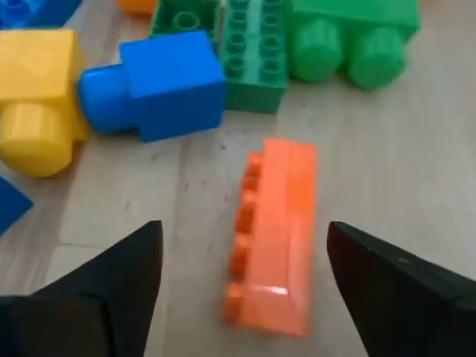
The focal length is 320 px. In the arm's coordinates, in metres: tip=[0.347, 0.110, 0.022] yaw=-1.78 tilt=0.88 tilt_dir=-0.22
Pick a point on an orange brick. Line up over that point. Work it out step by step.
Orange brick: pixel (276, 238)
Going straight down, the gripper lands at: (249, 234)
Error right in the picture ≈ 0.008 m
Error up in the picture ≈ -0.001 m
Picture right, in the arm's axes = (cos(yaw), sin(yaw)) = (cos(-1.78), sin(-1.78)) = (-0.208, -0.978)
Picture up, in the arm's axes = (-sin(yaw), cos(yaw)) = (0.978, -0.208)
Move = error right · picture right + error up · picture up = 0.008 · (-0.208, -0.978) + (-0.001) · (0.978, -0.208) = (-0.003, -0.008) m
Goal = tip + move = (0.347, 0.110) + (-0.003, -0.008) = (0.344, 0.102) m
Distance to move = √((-0.003)² + (-0.008)²) = 0.009 m
Lined up before the move (within 0.02 m)? 0.009 < 0.02, so yes
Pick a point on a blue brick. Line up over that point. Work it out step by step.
Blue brick: pixel (163, 84)
Going straight down, the gripper lands at: (249, 234)
Error right in the picture ≈ -0.034 m
Error up in the picture ≈ 0.057 m
Picture right, in the arm's axes = (cos(yaw), sin(yaw)) = (cos(-1.78), sin(-1.78)) = (-0.208, -0.978)
Picture up, in the arm's axes = (-sin(yaw), cos(yaw)) = (0.978, -0.208)
Move = error right · picture right + error up · picture up = -0.034 · (-0.208, -0.978) + 0.057 · (0.978, -0.208) = (0.063, 0.021) m
Goal = tip + move = (0.347, 0.110) + (0.063, 0.021) = (0.410, 0.131) m
Distance to move = √(0.063² + 0.021²) = 0.066 m
Lined up before the move (within 0.02 m)? 0.066 ≥ 0.02, so no
